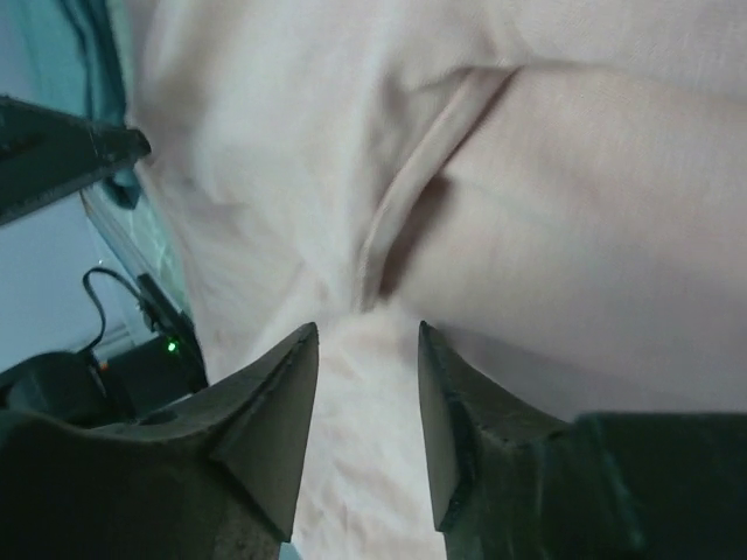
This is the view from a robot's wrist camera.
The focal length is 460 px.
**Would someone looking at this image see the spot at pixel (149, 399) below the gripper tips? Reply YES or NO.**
YES.

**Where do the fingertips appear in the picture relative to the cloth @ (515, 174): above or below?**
Below.

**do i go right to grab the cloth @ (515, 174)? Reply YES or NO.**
YES.

